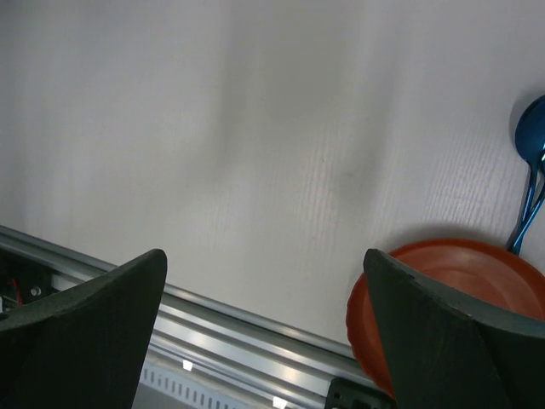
Q: left or right of the jaws: the spoon at 530,127
A: right
Q: From the camera, how far is the spoon at 530,127?
A: 24.3 centimetres
